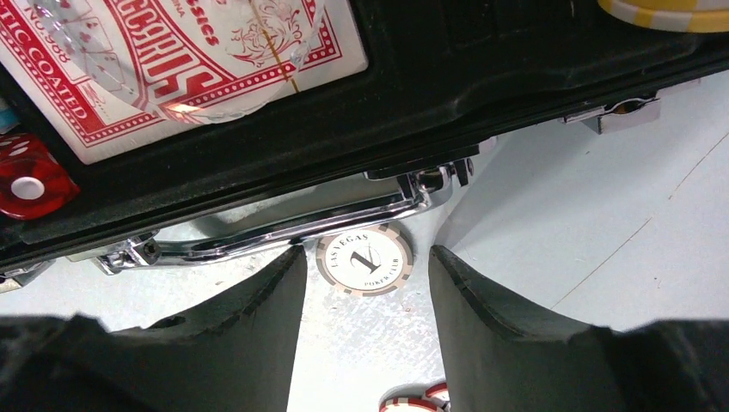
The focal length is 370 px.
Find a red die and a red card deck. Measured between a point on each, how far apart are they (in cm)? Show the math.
Red die: pixel (30, 184), depth ≈ 10.2 cm
Red card deck: pixel (172, 61), depth ≈ 8.7 cm
Gap across the image ≈ 5.5 cm
Depth gap = 10.2 − 8.7 = 1.5 cm
Straight-line distance = √(gap across the image² + depth gap²) = √(5.5² + 1.5²) = 5.7 cm
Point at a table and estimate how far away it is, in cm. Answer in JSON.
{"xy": [550, 215], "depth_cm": 13.7}
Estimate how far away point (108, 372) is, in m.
0.04
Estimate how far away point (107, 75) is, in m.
0.09
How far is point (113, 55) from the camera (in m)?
0.09
